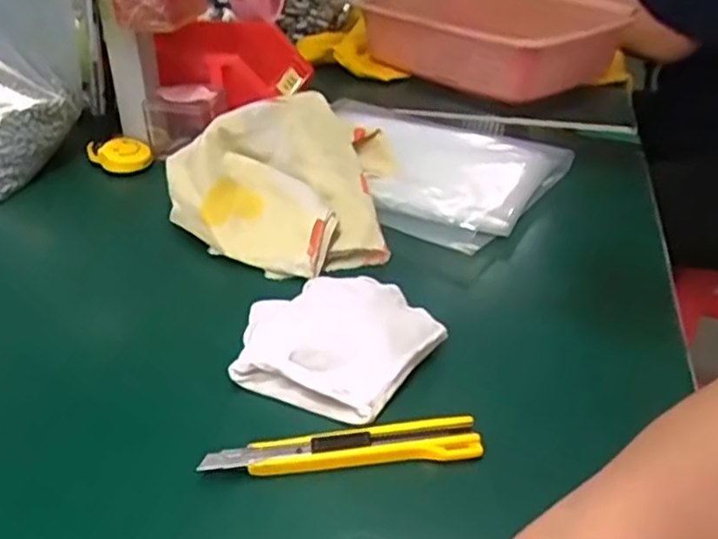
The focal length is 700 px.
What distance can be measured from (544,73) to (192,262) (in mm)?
478

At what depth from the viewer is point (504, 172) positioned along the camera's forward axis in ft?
1.884

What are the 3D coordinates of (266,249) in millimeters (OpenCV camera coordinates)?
(-64, -14, 489)

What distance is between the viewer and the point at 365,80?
823 millimetres

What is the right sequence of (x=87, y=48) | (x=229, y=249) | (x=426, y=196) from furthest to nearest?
(x=87, y=48)
(x=426, y=196)
(x=229, y=249)

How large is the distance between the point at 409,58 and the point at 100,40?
37.2cm

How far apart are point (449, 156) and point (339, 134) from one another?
0.358 ft

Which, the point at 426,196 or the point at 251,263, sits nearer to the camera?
the point at 251,263

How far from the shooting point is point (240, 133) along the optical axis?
21.25 inches

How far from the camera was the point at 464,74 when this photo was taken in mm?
815

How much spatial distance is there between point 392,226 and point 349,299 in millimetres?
113

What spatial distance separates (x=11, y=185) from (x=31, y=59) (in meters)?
0.107

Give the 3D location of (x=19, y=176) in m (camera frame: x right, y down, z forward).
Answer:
(-0.280, -0.077, 0.580)

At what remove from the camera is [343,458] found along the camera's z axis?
34.0 centimetres

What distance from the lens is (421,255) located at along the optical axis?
0.504 metres

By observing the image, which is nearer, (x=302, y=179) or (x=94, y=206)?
(x=302, y=179)

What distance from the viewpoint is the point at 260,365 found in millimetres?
382

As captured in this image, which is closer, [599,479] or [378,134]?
[599,479]

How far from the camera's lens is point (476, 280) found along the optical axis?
0.484 meters

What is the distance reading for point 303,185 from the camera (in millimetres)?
514

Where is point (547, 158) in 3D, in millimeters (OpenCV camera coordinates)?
(161, -94, 599)

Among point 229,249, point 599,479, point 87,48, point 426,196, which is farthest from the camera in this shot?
point 87,48

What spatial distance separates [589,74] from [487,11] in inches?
8.96
